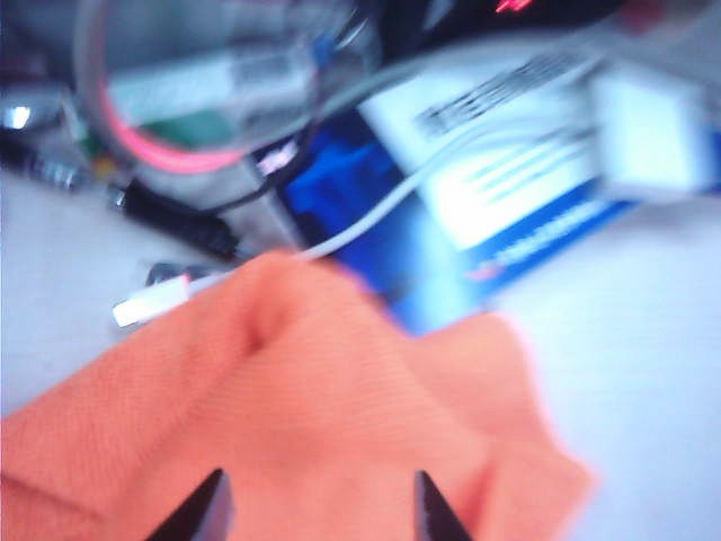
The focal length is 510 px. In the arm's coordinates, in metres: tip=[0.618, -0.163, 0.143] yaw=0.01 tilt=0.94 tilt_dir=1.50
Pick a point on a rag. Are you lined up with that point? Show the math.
Rag: pixel (305, 418)
Going straight down, the gripper lands at: (312, 486)
Offset right in the image ≈ -0.004 m
Offset up in the image ≈ 0.016 m
Image right, in the arm's axes = (cos(yaw), sin(yaw)) = (cos(0.01), sin(0.01)) = (1.000, 0.010)
Image up, in the arm's axes = (-sin(yaw), cos(yaw)) = (-0.010, 1.000)
Move = offset right × image right + offset up × image up = -0.004 × (1.000, 0.010) + 0.016 × (-0.010, 1.000) = (-0.004, 0.016) m
Goal = tip + move = (0.618, -0.163) + (-0.004, 0.016) = (0.614, -0.147) m
Length of the move = √((-0.004)² + 0.016²) = 0.016 m
Lined up (within 0.02 m)? 0.016 < 0.02, so yes
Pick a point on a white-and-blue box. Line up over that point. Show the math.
White-and-blue box: pixel (507, 192)
Going straight down, the gripper lands at: (312, 486)
Offset right in the image ≈ 0.068 m
Offset up in the image ≈ 0.107 m
Image right, in the arm's axes = (cos(yaw), sin(yaw)) = (cos(0.01), sin(0.01)) = (1.000, 0.010)
Image up, in the arm's axes = (-sin(yaw), cos(yaw)) = (-0.010, 1.000)
Move = offset right × image right + offset up × image up = 0.068 × (1.000, 0.010) + 0.107 × (-0.010, 1.000) = (0.067, 0.108) m
Goal = tip + move = (0.618, -0.163) + (0.067, 0.108) = (0.685, -0.055) m
Length of the move = √(0.067² + 0.108²) = 0.127 m
Lined up to begin with (within 0.02 m)? 0.127 ≥ 0.02, so no
